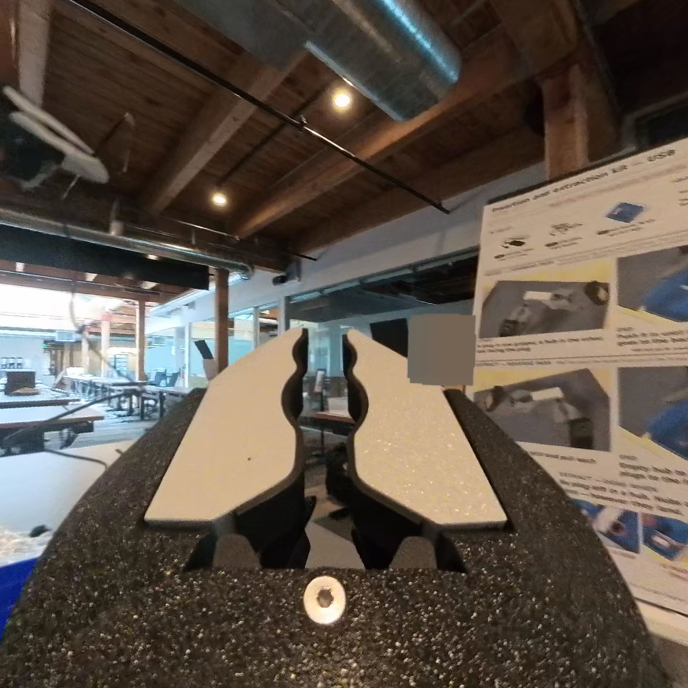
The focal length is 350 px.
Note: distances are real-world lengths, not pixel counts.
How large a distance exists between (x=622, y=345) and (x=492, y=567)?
0.375 metres

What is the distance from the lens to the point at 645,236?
37.2cm

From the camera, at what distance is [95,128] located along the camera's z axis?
3395 millimetres

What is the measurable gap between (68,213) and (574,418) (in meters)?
5.403

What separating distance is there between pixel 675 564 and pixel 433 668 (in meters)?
0.356

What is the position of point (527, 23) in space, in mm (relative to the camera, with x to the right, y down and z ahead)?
(953, -1684, 1996)

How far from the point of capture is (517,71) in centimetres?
251.6

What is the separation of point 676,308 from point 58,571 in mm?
446

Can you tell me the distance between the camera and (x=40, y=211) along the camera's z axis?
12.503 feet

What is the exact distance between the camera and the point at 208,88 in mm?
3020

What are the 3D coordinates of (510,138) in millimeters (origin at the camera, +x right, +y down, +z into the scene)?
(1643, -2040, 3724)

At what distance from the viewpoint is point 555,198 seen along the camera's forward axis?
1.481 ft

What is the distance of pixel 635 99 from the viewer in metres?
3.115

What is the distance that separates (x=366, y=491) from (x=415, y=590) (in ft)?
0.068

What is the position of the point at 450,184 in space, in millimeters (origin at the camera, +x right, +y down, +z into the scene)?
(1189, -1799, 4170)

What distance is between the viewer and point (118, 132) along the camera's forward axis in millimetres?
3509

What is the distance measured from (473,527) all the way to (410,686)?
2.8 cm

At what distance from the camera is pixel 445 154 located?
4.048 metres
